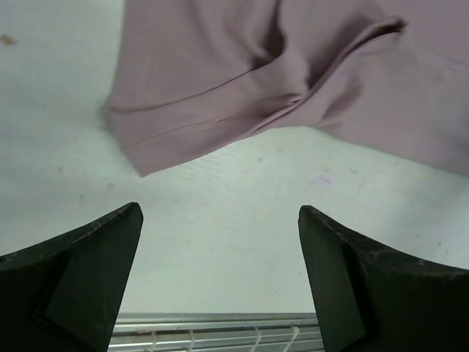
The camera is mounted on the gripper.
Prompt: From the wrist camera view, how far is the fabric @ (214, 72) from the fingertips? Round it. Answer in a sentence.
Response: The gap from the gripper tips to the fabric @ (214, 72) is around 0.11 m.

